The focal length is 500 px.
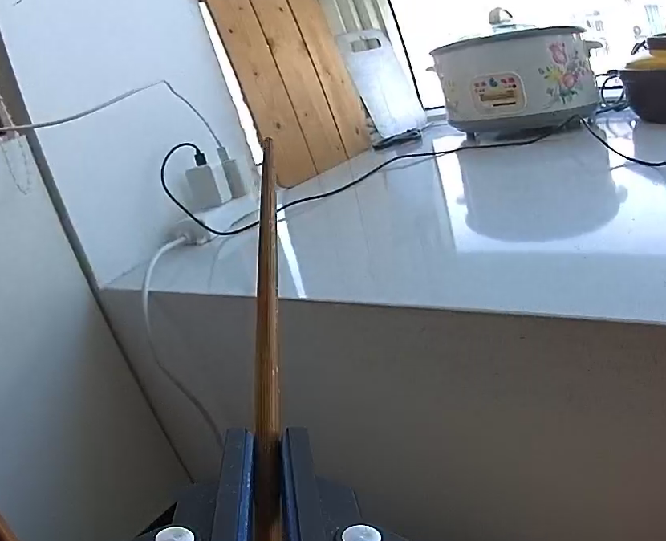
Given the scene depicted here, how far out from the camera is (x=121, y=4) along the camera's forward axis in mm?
515

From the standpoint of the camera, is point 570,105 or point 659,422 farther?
point 570,105

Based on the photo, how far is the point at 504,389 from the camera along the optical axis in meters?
0.257

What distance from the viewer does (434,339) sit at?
0.898 feet

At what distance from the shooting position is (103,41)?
1.638 feet

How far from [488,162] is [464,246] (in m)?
0.265

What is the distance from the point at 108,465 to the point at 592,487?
1.704 ft

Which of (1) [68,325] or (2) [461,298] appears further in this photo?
(1) [68,325]

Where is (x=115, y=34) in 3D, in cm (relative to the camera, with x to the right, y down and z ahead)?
(-25.3, -29.5, 51.2)

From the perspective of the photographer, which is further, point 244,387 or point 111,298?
point 111,298

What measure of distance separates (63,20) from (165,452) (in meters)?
0.556

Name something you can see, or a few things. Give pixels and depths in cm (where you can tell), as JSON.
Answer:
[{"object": "floral rice cooker", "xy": [517, 79], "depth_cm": 59.7}, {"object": "yellow lid", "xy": [664, 59]}]

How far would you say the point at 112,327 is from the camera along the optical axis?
52.8 cm

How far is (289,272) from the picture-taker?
1.255 ft

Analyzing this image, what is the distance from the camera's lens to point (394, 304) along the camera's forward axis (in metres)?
0.284

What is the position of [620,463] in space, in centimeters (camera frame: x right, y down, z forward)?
(16.3, 10.0, 22.5)

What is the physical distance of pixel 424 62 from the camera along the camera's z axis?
0.974 meters

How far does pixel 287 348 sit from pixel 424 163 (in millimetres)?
378
